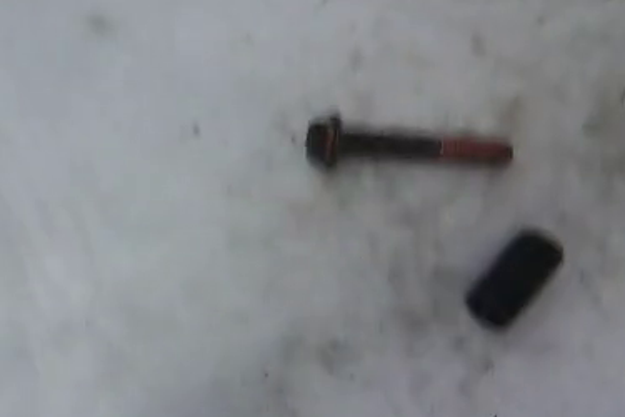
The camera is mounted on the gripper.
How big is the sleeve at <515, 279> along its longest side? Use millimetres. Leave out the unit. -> 37
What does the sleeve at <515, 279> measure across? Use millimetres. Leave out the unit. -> 19
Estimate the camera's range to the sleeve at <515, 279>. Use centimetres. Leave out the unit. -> 28.0
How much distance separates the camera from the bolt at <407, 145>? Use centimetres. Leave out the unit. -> 29.4
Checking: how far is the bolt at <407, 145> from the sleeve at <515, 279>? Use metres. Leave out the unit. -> 0.061
